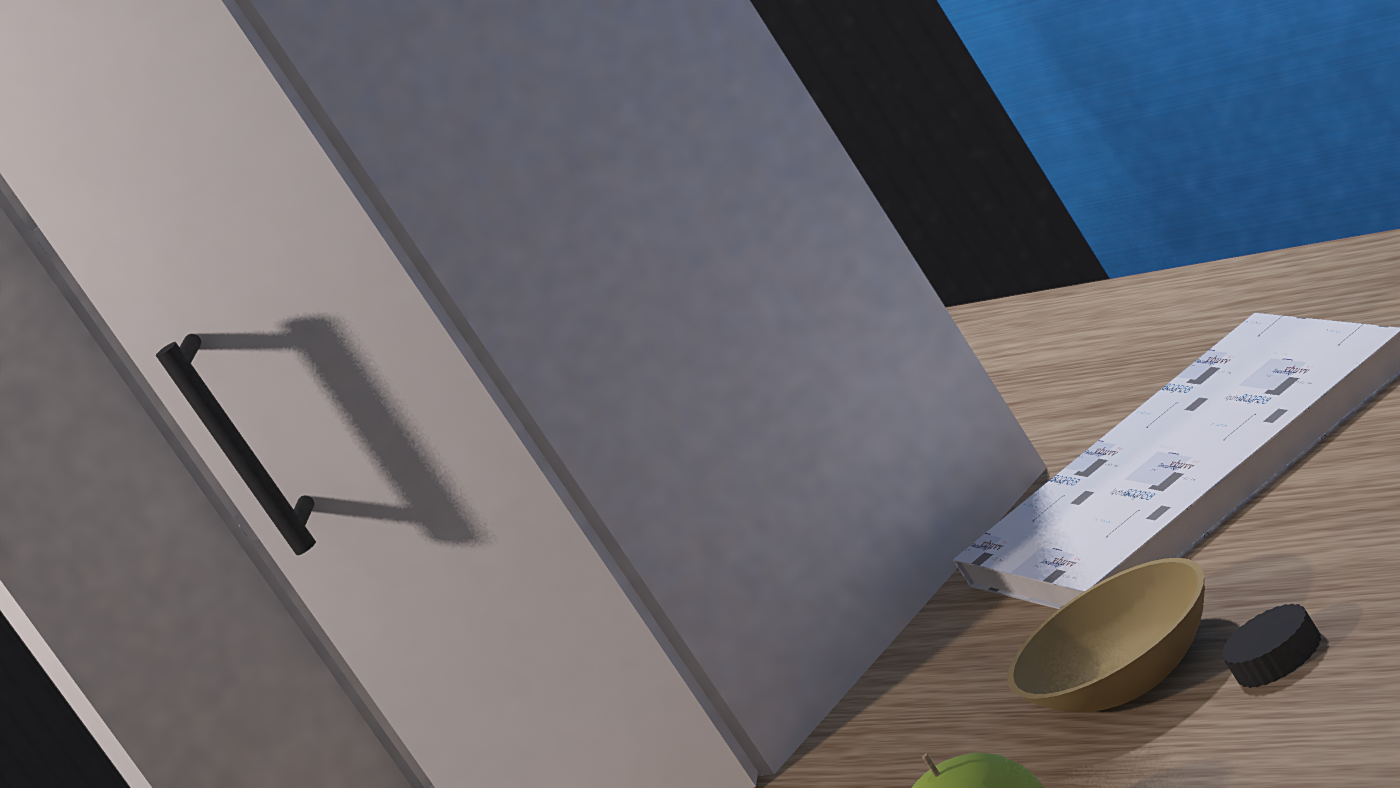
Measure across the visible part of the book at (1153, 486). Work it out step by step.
Physical span ≈ 20.5 cm
Endpoints: (1017, 598), (1354, 323)
Apparent span = √((1354 − 1017)² + (598 − 323)²) = 435 px
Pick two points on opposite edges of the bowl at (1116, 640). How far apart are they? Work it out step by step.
Physical span ≈ 9.0 cm
Endpoints: (1026, 699), (1204, 584)
Apparent span = √((1204 − 1026)² + (699 − 584)²) = 212 px
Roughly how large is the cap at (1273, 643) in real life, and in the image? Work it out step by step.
Physical span ≈ 3.9 cm
Endpoints: (1231, 670), (1311, 620)
Apparent span = √((1311 − 1231)² + (670 − 620)²) = 94 px
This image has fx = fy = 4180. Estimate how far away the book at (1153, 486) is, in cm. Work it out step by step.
Distance from the camera = focal length × physical span / apparent span = 4180 × 20.5 / 435 = 197.0 cm
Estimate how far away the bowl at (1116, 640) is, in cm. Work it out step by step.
Distance from the camera = focal length × physical span / apparent span = 4180 × 9.0 / 212 = 177.5 cm
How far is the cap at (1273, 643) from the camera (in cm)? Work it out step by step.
Distance from the camera = focal length × physical span / apparent span = 4180 × 3.9 / 94 = 173.4 cm
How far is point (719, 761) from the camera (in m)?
1.930
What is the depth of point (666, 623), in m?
1.919
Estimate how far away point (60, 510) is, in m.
2.026
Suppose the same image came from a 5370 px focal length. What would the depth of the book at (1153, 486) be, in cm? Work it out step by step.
Distance from the camera = focal length × physical span / apparent span = 5370 × 20.5 / 435 = 253.1 cm
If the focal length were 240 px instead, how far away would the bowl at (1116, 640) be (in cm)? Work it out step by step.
Distance from the camera = focal length × physical span / apparent span = 240 × 9.0 / 212 = 10.2 cm
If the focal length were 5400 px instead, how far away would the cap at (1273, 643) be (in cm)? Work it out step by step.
Distance from the camera = focal length × physical span / apparent span = 5400 × 3.9 / 94 = 224.0 cm
